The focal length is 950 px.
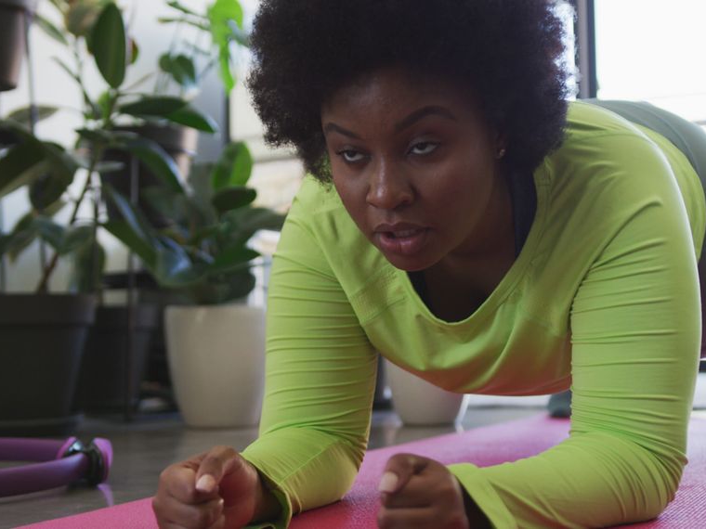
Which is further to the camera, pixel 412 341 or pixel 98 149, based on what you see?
pixel 98 149

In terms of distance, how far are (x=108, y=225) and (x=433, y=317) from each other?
1715 millimetres

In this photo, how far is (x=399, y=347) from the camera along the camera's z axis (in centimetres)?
110

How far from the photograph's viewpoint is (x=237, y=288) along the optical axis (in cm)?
282

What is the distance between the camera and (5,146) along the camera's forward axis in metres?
2.65

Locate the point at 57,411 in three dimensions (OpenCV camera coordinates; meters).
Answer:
(-0.77, 0.38, 2.49)

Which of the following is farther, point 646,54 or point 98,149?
point 646,54

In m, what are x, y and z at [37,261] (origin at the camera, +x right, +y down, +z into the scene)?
(-1.10, -0.01, 3.33)

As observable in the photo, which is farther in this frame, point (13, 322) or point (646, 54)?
point (646, 54)

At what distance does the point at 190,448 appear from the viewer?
7.17 feet

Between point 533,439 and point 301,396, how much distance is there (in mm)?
1074

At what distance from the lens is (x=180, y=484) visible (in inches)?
32.4

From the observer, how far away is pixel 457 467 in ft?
2.64

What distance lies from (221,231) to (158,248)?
21 centimetres

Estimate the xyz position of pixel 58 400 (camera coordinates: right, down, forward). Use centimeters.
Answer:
(-76, 35, 249)

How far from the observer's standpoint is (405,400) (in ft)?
8.77

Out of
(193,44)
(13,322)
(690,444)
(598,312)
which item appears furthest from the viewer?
(193,44)

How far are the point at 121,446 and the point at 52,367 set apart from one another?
0.36m

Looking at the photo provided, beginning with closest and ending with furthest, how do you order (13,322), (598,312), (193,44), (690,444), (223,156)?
1. (598,312)
2. (690,444)
3. (13,322)
4. (223,156)
5. (193,44)

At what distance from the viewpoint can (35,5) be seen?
2790 mm

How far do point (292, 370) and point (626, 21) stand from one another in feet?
8.09

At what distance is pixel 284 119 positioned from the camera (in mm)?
1079

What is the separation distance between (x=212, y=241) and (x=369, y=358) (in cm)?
183
